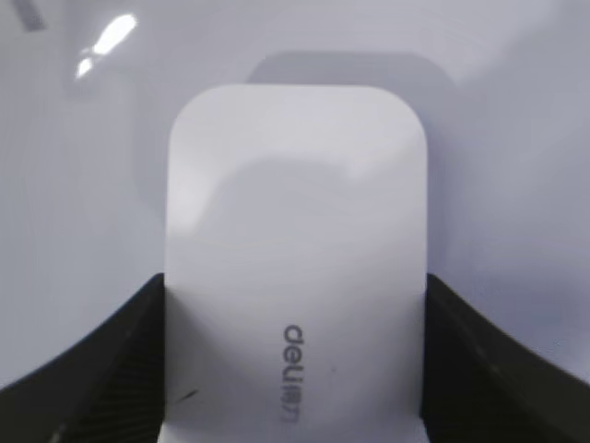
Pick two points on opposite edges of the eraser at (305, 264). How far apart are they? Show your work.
True span: about 6.0 cm
Edges: (165, 262), (426, 267)
Span in the image = sqrt((426 - 165)^2 + (267 - 262)^2) = 261 px
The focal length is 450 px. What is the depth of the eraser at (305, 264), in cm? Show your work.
Distance from the camera = focal length * true span / span in the image = 450 * 6.0 / 261 = 10.3 cm
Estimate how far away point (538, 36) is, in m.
0.127
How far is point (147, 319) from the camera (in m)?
0.095
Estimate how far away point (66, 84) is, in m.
0.137
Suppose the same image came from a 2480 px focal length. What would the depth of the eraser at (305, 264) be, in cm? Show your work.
Distance from the camera = focal length * true span / span in the image = 2480 * 6.0 / 261 = 57.0 cm
